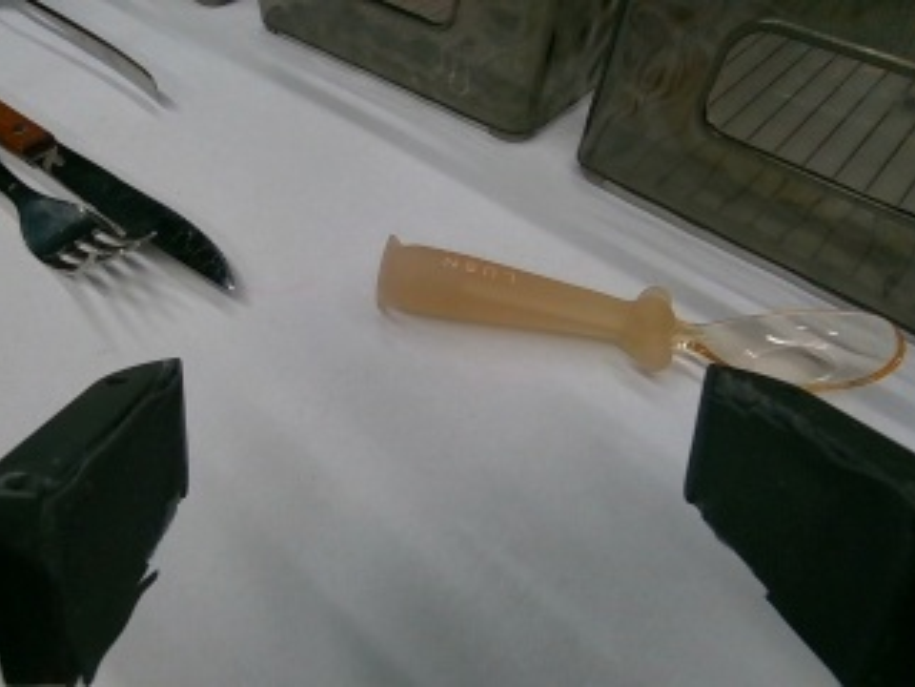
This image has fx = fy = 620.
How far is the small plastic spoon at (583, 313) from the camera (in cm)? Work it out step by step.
Actual span ≈ 13.8 cm
Endpoints: (378, 280), (895, 364)
Span in the image = √((895 − 378)² + (364 − 280)²) = 524 px
Distance = focal length × actual span / span in the image = 620 × 13.8 / 524 = 16.3 cm
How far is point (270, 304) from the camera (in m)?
0.179
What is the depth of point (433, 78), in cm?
23.5
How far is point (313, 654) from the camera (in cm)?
12.1
